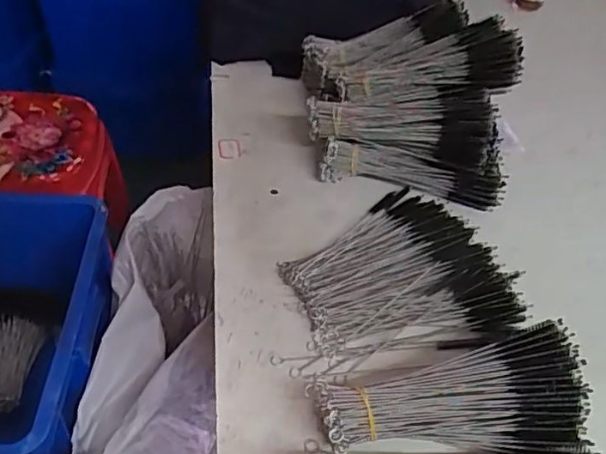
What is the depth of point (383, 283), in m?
0.547
